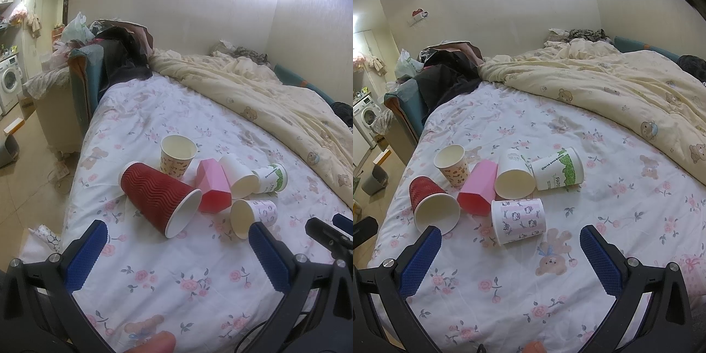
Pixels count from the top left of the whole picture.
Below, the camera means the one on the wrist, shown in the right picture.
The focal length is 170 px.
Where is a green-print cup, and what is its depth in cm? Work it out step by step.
Position in the image: (557, 170)
Endpoints: (534, 176), (582, 162)
Apparent size = sqrt((582 - 534)^2 + (176 - 162)^2) = 50 px
Physical size: about 8.2 cm
Depth = focal length * physical size / apparent size = 170 * 8.2 / 50 = 27.9 cm
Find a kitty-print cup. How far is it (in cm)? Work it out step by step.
Position in the image: (519, 220)
Endpoints: (492, 224), (545, 215)
Apparent size = sqrt((545 - 492)^2 + (224 - 215)^2) = 54 px
Physical size: about 7.1 cm
Depth = focal length * physical size / apparent size = 170 * 7.1 / 54 = 22.4 cm
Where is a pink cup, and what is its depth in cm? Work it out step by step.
Position in the image: (479, 188)
Endpoints: (465, 182), (495, 192)
Apparent size = sqrt((495 - 465)^2 + (192 - 182)^2) = 32 px
Physical size: about 5.4 cm
Depth = focal length * physical size / apparent size = 170 * 5.4 / 32 = 28.7 cm
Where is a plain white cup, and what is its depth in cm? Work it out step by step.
Position in the image: (515, 175)
Endpoints: (496, 174), (532, 174)
Apparent size = 532 - 496 = 36 px
Physical size: about 5.8 cm
Depth = focal length * physical size / apparent size = 170 * 5.8 / 36 = 27.4 cm
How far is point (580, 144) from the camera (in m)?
0.37
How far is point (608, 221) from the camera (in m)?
0.23
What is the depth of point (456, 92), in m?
0.80
